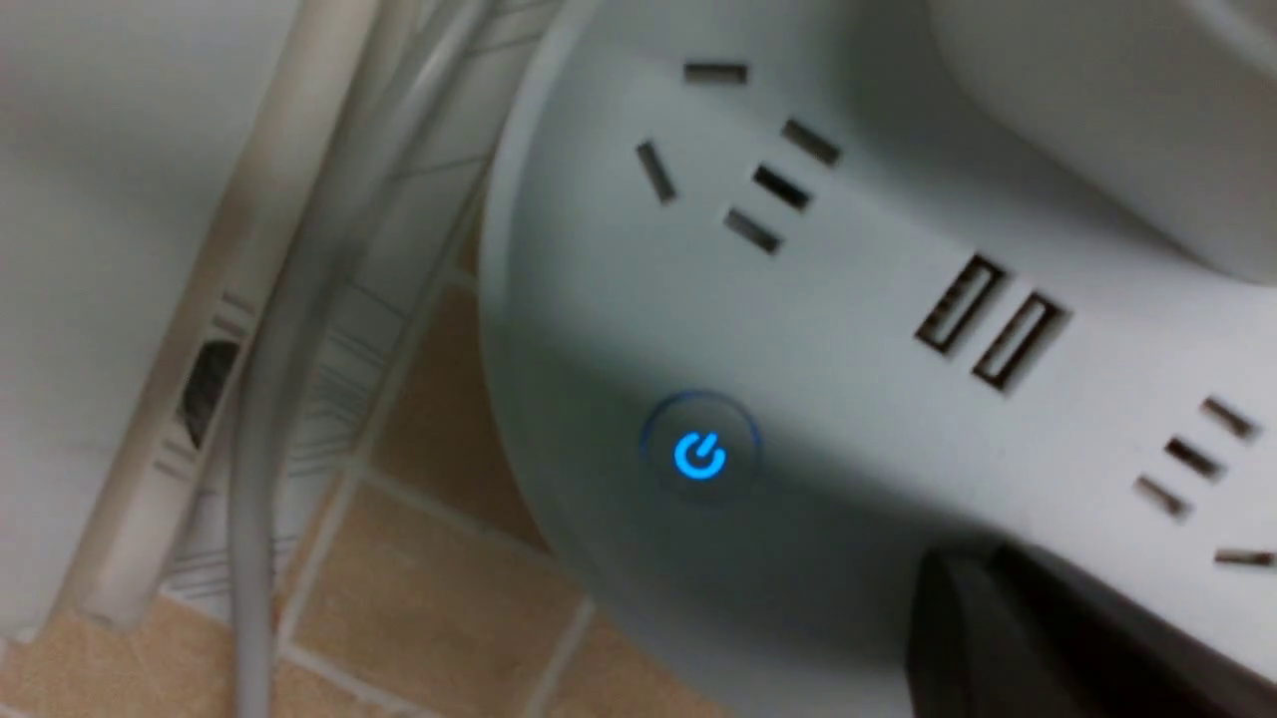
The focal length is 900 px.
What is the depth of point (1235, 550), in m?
0.121
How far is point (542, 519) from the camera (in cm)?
13.1
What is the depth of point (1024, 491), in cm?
12.0
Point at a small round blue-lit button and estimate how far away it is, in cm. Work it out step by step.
Position in the image: (702, 445)
Opposite edges: (676, 394), (728, 498)
Size in pixels = sqrt((728 - 676)^2 + (498 - 394)^2) = 116 px
True size: about 1.6 cm
Distance = focal length * true size / size in pixels = 900 * 1.6 / 116 = 12.4 cm
